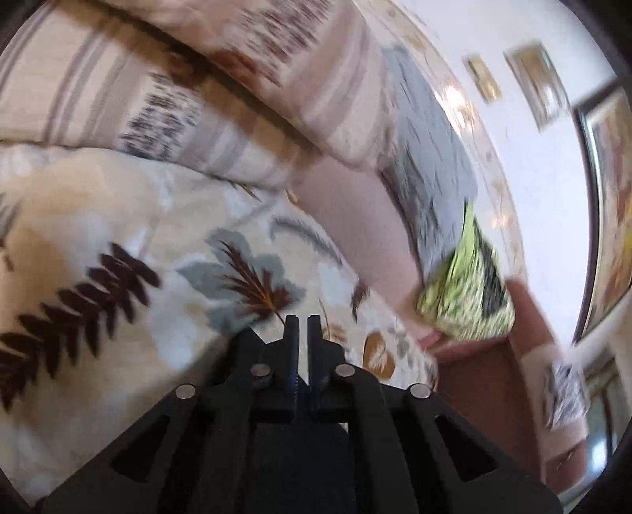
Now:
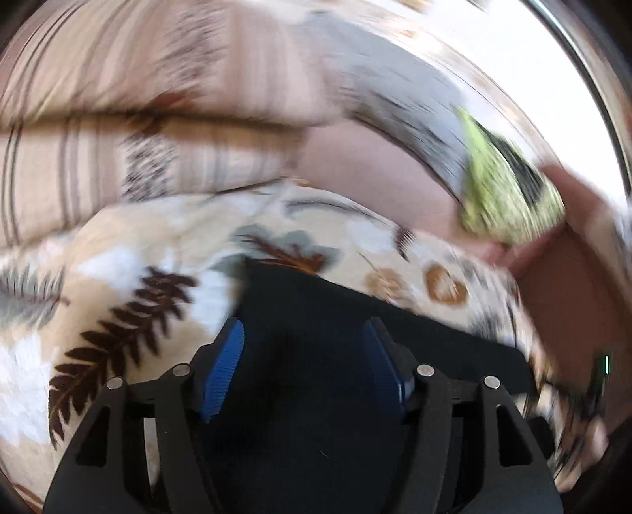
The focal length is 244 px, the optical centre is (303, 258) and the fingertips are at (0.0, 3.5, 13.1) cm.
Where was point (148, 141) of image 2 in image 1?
[175, 90]
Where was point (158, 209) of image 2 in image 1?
[149, 174]
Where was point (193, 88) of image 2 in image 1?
[265, 65]
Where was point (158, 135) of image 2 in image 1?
[188, 89]
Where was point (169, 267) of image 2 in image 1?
[136, 249]
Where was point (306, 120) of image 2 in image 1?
[340, 156]
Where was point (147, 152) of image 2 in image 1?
[167, 102]
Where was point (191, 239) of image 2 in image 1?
[169, 223]
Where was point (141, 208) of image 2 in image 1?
[132, 167]
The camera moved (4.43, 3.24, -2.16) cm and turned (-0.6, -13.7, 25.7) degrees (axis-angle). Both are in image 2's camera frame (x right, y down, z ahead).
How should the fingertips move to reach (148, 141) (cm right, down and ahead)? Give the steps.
In image 1: (175, 90)
Lens distortion: large, but it mostly cancels out here
Without the rotation = (175, 90) rotated by (0.6, 13.7, -25.7) degrees = (188, 158)
Shift in x = 188 - 148 = 40 px
Pixels from centre = 188 - 303 = -115 px
Depth = (focal length * move right - pixels from centre * move ahead) / shift = (244 * 4.43 - (-115) * (-2.16)) / 40 = (1080.92 - 248.4) / 40 = 832.52 / 40 = 20.8 cm
Right of the camera ~ -17.3 cm
Down from the camera ~ -13.0 cm
From the fingertips = (right, down, depth) - fingertips = (-17.3, -13.0, 20.8) - (0.0, 3.5, 13.1) = (-17.3, -16.5, 7.7) cm
Between the fingers? no
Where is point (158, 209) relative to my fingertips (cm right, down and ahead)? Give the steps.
In image 1: (149, 174)
Lens distortion: too large to triangulate
Estimated depth ~ 20.9 cm
Right of the camera ~ -14.4 cm
Down from the camera ~ -4.9 cm
From the fingertips = (right, down, depth) - fingertips = (-14.4, -4.9, 20.9) - (0.0, 3.5, 13.1) = (-14.4, -8.4, 7.8) cm
Between the fingers? no
